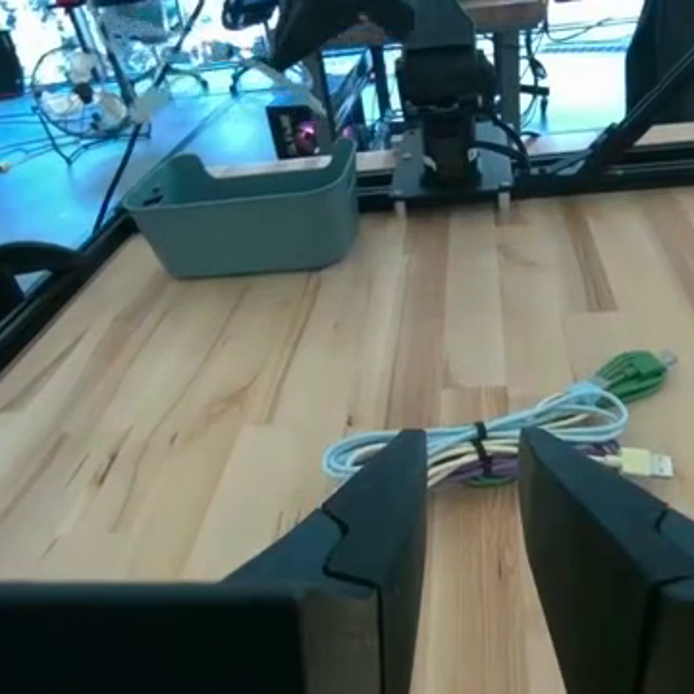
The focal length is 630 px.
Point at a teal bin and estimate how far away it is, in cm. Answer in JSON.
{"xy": [266, 222], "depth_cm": 56.0}
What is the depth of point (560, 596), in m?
0.084
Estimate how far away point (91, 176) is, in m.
3.839
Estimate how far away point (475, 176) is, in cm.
65.2
